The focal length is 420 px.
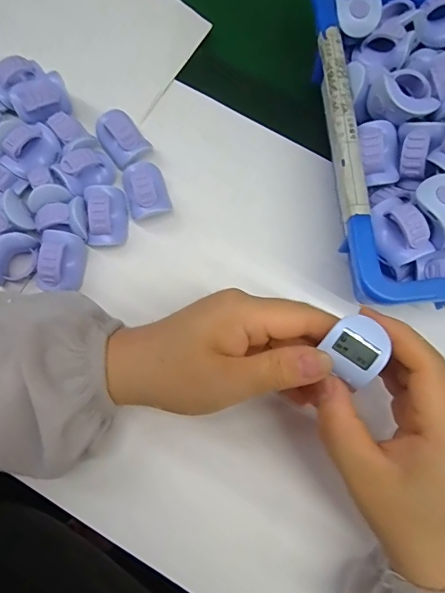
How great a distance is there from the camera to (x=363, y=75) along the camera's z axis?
0.27 m

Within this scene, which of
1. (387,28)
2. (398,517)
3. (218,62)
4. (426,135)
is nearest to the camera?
(398,517)

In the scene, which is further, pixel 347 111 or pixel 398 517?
pixel 347 111

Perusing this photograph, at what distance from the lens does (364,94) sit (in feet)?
0.91

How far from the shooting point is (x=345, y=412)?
8.14 inches

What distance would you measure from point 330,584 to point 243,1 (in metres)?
1.49

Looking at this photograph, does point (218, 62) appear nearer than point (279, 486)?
No

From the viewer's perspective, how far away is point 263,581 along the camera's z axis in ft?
0.85

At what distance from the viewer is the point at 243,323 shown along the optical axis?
212 millimetres

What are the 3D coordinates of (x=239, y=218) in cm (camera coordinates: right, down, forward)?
(1.3, -6.2, 32.9)

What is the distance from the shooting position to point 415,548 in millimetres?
202

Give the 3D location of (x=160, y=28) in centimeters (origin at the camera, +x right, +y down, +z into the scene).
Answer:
(-5.2, -22.4, 35.0)

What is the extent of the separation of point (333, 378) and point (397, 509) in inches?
2.65

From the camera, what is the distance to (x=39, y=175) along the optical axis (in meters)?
0.28

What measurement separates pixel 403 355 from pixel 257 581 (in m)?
0.17

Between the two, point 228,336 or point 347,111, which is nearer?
point 228,336

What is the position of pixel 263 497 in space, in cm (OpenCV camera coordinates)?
(2.7, 13.1, 27.4)

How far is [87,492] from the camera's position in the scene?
0.26m

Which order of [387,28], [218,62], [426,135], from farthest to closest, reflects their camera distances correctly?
[218,62], [387,28], [426,135]

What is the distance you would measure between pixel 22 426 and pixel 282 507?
6.60 inches

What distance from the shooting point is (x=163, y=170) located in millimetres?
322

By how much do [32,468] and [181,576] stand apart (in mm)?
115

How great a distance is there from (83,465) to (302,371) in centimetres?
15.5
